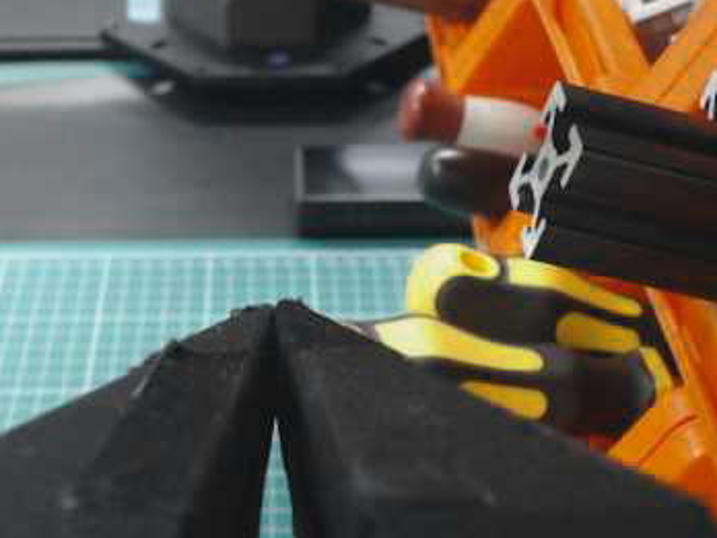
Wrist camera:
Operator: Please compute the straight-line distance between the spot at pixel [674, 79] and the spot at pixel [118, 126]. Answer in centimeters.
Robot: 46.5cm
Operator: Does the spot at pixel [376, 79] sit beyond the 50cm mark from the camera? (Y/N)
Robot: Y
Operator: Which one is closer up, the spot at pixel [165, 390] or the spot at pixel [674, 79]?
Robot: the spot at pixel [165, 390]
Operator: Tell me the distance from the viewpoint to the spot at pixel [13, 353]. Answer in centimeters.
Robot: 53.7cm
